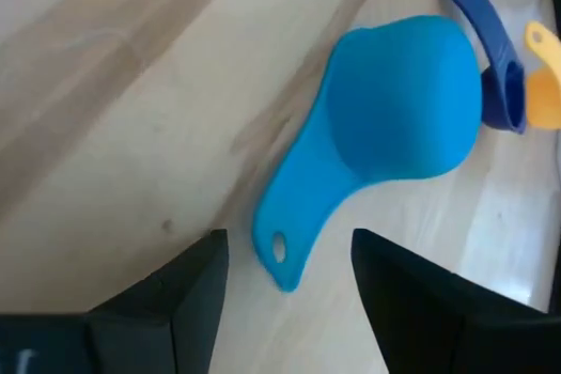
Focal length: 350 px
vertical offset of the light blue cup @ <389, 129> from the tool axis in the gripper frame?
up by 29 millimetres

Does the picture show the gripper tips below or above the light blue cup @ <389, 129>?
below

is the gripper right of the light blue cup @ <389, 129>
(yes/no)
no

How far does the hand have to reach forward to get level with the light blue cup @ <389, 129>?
around 30 millimetres

